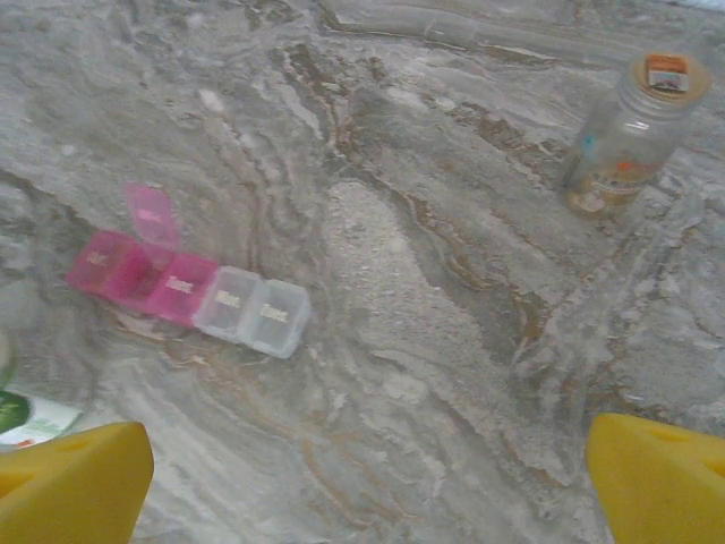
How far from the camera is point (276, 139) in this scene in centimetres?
33.4

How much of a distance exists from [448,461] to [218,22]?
412 millimetres

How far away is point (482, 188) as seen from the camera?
0.308 m

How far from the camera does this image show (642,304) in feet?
0.870

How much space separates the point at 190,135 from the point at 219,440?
0.745 ft

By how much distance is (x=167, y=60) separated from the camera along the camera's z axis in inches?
14.94

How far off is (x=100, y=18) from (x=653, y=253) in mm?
504

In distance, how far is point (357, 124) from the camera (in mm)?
340

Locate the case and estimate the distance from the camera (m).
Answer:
[187, 285], 0.253 m

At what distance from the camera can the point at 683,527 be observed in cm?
6.8

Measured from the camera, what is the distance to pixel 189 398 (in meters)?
0.246

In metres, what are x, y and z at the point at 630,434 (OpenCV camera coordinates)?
(0.049, 0.030, 0.080)

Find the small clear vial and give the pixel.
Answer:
(629, 136)

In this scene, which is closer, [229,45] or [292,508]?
[292,508]

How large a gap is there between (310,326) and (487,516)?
0.446 feet

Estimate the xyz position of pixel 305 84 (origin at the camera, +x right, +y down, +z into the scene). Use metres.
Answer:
(-0.048, -0.154, 0.361)

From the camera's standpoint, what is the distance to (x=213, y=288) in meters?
0.251

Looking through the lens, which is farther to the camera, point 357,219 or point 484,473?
point 357,219
